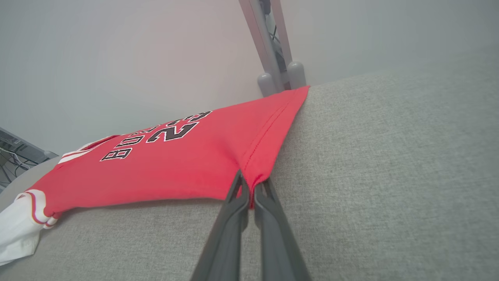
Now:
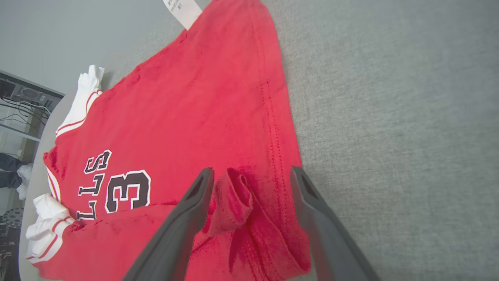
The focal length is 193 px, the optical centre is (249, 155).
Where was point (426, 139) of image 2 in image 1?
out of view
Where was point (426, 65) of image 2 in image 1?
out of view
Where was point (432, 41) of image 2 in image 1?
out of view
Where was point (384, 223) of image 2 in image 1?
out of view
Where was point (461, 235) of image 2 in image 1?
out of view
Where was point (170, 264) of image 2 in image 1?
on the gripper
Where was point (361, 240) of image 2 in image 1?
out of view
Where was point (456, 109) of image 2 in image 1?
out of view
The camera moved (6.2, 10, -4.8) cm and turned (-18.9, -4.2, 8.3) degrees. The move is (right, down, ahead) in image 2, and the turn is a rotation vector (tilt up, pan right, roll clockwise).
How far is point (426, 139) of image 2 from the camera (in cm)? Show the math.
Match in image 1: out of view, so can't triangulate
Depth by eye ≈ 9.0 cm
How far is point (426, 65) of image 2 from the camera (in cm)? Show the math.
Match in image 1: out of view, so can't triangulate
Depth by eye ≈ 9.6 cm
